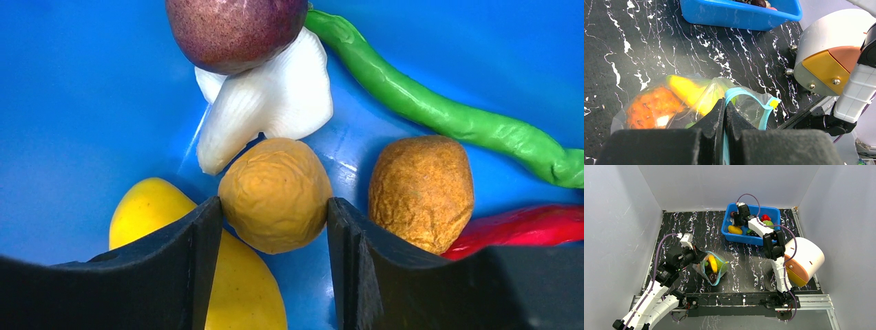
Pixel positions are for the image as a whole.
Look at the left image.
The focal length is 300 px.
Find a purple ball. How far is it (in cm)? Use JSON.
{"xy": [234, 31], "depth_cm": 11.1}
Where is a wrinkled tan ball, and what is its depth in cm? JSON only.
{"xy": [276, 192], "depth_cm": 12.8}
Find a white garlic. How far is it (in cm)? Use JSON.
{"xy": [276, 103], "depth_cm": 15.8}
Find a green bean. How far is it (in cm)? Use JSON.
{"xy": [440, 114], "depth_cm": 16.3}
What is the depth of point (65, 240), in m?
0.140
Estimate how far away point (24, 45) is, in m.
0.087
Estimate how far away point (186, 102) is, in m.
0.176
